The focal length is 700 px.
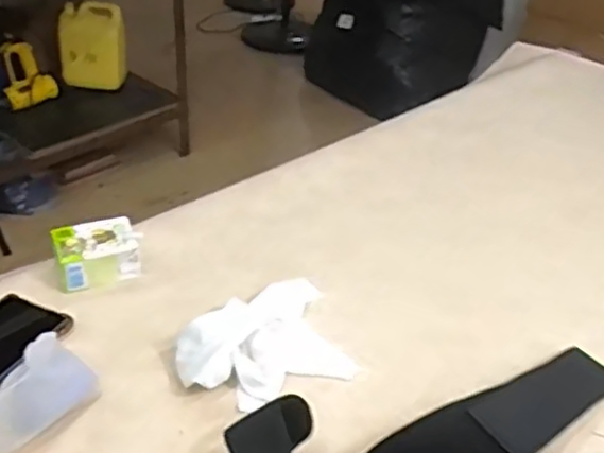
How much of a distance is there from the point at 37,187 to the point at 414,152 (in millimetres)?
1448

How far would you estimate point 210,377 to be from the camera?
0.563m

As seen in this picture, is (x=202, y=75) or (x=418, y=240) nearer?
(x=418, y=240)

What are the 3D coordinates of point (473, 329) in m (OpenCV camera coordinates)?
(0.161, 0.096, 0.656)

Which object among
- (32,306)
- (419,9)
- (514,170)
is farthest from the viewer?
(419,9)

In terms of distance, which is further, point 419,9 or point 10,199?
point 419,9

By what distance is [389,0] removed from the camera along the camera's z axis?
2.497 meters

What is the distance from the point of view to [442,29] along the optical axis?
261.6 cm

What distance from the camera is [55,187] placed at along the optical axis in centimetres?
209.3

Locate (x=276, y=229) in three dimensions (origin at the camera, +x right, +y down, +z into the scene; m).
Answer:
(-0.027, 0.003, 0.760)

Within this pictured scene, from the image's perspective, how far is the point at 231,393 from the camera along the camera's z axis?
0.571 meters

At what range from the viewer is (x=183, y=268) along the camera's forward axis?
2.296ft

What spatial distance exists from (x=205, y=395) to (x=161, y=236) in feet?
0.726

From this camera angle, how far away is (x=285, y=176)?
2.745 feet

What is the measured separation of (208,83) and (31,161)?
2.040ft

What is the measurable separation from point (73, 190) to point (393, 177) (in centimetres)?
150.2

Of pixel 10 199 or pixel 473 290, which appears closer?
pixel 473 290

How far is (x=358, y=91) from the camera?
2.654 metres

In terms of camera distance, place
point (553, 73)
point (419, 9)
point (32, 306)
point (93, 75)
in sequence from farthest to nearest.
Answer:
point (419, 9), point (93, 75), point (553, 73), point (32, 306)

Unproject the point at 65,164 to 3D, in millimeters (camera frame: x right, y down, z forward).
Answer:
(-695, -181, 2085)

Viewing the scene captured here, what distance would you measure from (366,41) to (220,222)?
1971 millimetres

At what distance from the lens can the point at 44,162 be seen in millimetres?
2026

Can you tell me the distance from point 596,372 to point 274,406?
0.291 meters
